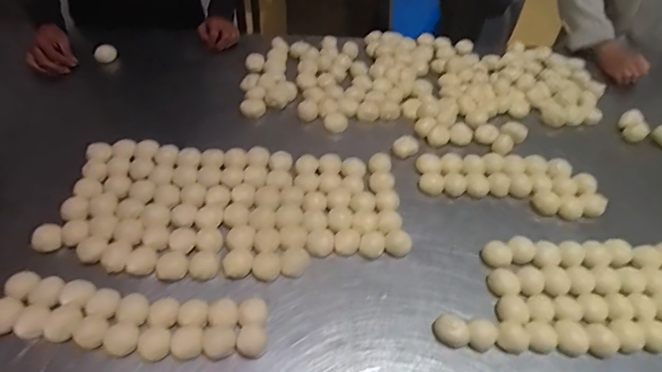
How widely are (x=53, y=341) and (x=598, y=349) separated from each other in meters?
0.743

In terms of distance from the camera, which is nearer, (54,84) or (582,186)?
(582,186)

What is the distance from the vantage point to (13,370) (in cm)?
56.6

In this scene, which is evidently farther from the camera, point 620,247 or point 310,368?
point 620,247

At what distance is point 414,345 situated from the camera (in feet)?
2.017

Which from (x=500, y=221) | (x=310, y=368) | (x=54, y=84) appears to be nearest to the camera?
(x=310, y=368)

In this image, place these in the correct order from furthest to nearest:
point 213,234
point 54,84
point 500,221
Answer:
point 54,84
point 500,221
point 213,234

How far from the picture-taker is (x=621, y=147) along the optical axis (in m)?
0.894

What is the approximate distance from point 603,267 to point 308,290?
46.3cm

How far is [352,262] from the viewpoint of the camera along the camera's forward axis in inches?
27.45

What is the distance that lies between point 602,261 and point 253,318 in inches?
21.59

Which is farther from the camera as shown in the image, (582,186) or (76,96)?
(76,96)

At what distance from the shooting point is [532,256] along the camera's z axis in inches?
27.52

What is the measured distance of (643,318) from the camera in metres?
0.633

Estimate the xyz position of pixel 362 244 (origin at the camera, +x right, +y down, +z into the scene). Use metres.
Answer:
(0.051, 0.094, 0.706)

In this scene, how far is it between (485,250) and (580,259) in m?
0.147

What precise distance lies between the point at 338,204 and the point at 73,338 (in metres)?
0.427

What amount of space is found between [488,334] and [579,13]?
0.841 m

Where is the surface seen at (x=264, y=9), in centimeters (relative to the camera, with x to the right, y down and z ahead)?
(-39.7, -104.8, 259.9)

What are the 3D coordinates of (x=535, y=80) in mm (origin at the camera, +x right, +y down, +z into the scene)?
(448, -230, 955)

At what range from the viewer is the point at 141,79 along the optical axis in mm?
1089

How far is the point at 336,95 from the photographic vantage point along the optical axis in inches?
36.28

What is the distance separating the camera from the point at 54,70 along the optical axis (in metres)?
0.881
